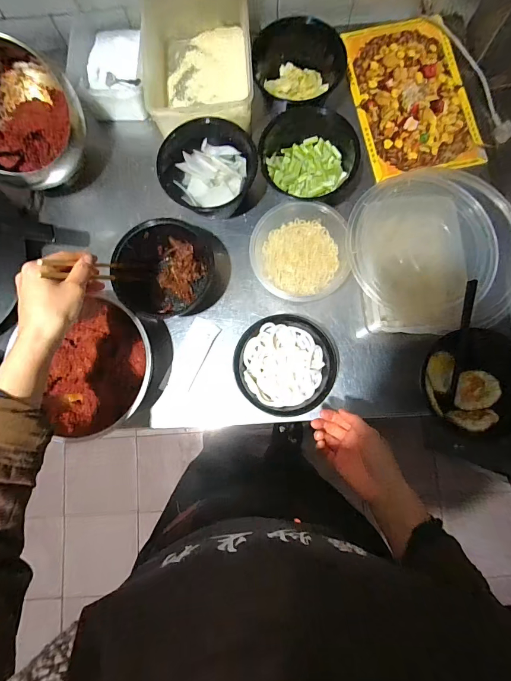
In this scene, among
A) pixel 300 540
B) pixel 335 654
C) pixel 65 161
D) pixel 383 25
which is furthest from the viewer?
pixel 383 25

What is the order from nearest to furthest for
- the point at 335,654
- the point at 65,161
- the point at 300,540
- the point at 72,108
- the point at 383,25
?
1. the point at 335,654
2. the point at 300,540
3. the point at 72,108
4. the point at 65,161
5. the point at 383,25

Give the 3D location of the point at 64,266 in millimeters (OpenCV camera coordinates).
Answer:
(-228, -88, 404)

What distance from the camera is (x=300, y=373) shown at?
0.585 meters

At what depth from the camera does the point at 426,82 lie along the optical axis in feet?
2.240

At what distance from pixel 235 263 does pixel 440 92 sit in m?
0.541

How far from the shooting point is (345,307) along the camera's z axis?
0.626m

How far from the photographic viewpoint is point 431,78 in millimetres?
683

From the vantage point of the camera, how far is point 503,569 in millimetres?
1343

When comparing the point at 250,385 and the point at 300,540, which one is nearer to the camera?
the point at 300,540

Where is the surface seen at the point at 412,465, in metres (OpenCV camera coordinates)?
(0.690, 0.554, 1.479)

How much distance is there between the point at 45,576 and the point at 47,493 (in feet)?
1.014

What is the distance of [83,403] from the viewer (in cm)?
61.8

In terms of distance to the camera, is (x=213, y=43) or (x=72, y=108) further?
(x=213, y=43)

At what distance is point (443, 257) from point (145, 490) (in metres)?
1.382

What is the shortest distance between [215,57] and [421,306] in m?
0.655

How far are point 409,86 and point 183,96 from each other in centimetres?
45.8

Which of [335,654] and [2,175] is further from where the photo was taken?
[2,175]

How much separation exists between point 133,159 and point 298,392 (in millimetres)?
568

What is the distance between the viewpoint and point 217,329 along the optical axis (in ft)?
2.057

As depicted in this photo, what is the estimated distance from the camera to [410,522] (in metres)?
0.394

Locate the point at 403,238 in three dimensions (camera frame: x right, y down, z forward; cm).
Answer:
(26.3, -18.0, 59.9)

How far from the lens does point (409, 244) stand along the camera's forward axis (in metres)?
0.596
